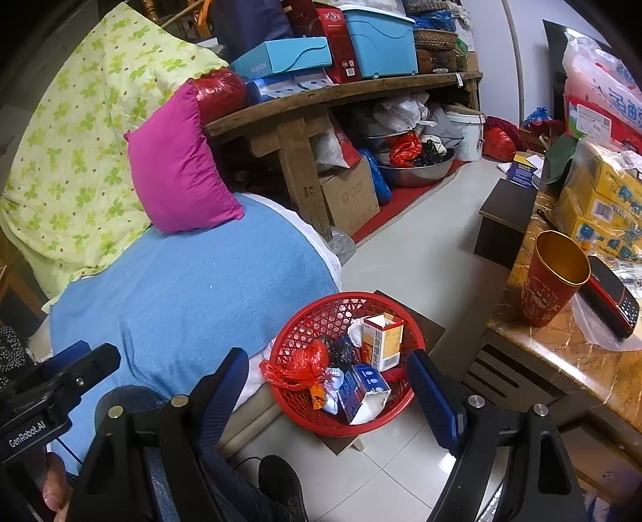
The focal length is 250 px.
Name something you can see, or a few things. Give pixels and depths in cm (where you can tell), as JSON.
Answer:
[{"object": "cup", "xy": [552, 281]}, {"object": "bench", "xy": [345, 94], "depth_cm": 62.3}, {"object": "crinkled glossy red bag", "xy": [299, 363], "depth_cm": 38.0}, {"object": "floor", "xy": [421, 229], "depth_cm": 103.3}]

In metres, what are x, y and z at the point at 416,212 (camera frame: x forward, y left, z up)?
(1.129, -0.454, 0.351)

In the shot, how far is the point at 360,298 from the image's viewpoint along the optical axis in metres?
0.428

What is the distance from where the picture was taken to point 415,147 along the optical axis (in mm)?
1052

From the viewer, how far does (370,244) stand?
1.050 m

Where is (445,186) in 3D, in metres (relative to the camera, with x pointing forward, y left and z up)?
(1.236, -0.702, 0.565)

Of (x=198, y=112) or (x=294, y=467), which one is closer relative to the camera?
(x=198, y=112)

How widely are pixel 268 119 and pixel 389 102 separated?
2.225ft

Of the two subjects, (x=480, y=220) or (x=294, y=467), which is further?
(x=480, y=220)

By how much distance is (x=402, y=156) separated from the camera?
1086 millimetres

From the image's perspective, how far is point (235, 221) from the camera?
57.6 cm

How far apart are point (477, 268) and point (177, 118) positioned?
1.043 m

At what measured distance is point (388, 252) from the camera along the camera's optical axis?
3.246ft

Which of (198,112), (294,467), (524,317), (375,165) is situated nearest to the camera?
(524,317)

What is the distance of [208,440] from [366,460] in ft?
2.020

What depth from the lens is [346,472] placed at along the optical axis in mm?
498

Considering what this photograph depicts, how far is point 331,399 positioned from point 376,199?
989mm

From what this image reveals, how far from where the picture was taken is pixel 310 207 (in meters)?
0.808
